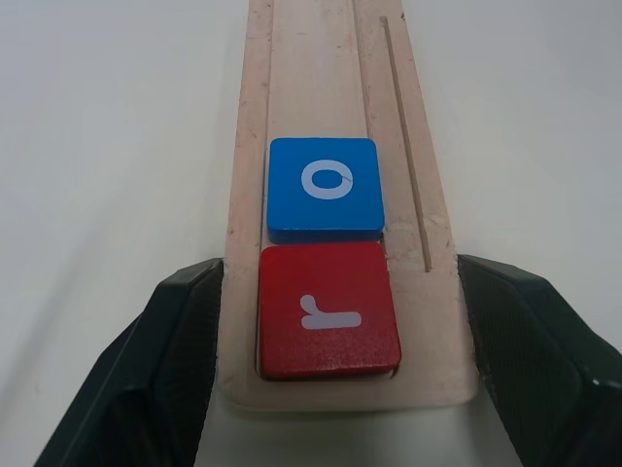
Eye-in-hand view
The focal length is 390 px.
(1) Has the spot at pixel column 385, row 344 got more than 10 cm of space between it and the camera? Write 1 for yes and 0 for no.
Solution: 0
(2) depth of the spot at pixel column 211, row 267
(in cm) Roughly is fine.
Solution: Looking through the camera, the spot at pixel column 211, row 267 is about 9 cm away.
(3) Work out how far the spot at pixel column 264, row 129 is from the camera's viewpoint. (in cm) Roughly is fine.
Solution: In this image, the depth of the spot at pixel column 264, row 129 is roughly 12 cm.
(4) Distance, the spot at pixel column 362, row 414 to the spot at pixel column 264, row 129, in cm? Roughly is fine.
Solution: The Euclidean distance from the spot at pixel column 362, row 414 to the spot at pixel column 264, row 129 measures 9 cm.
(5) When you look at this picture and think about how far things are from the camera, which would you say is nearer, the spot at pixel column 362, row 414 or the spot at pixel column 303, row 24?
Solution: Of the spot at pixel column 362, row 414 and the spot at pixel column 303, row 24, nearest the camera position is the spot at pixel column 362, row 414.
